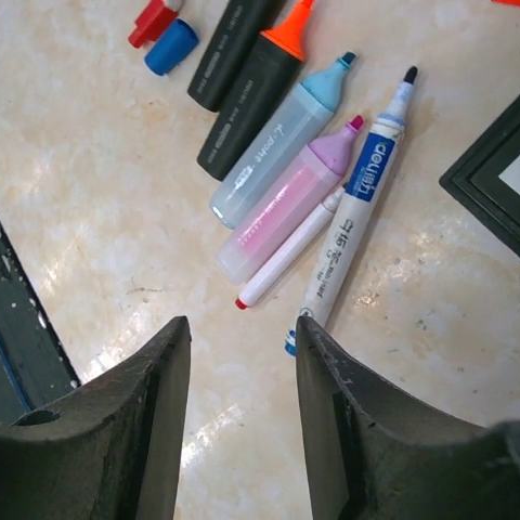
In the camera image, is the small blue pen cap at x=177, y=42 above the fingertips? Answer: yes
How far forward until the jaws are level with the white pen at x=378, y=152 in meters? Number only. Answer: 0.084
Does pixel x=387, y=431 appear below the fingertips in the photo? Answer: yes
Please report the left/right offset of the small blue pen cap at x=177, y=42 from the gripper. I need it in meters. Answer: left 0.040
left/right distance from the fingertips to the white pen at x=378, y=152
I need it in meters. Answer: right 0.056
